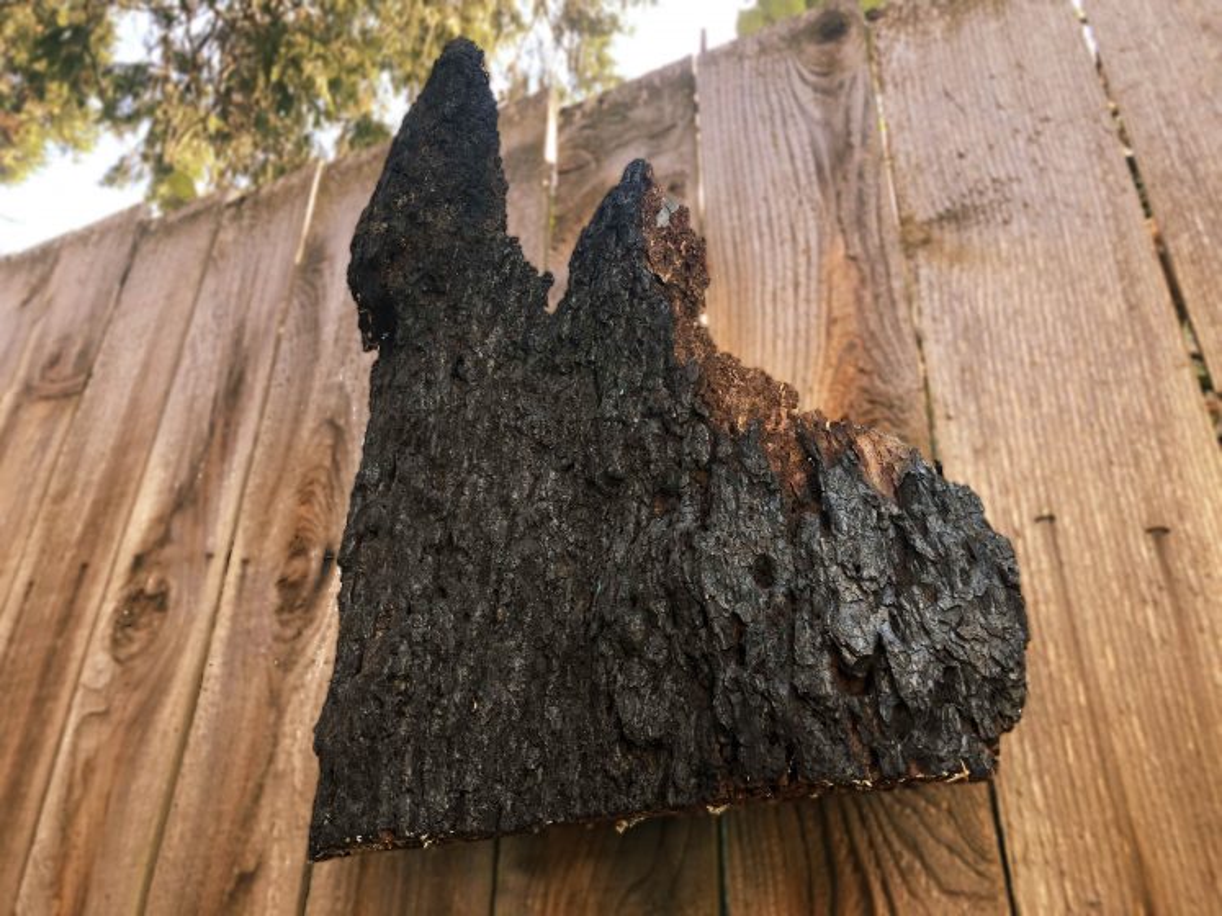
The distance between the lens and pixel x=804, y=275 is 1.37 m.
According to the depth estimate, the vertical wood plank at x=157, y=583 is 1.50 m from the camera.
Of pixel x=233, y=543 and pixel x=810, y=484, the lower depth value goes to pixel x=810, y=484.
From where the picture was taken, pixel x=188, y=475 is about 1.56 m away.
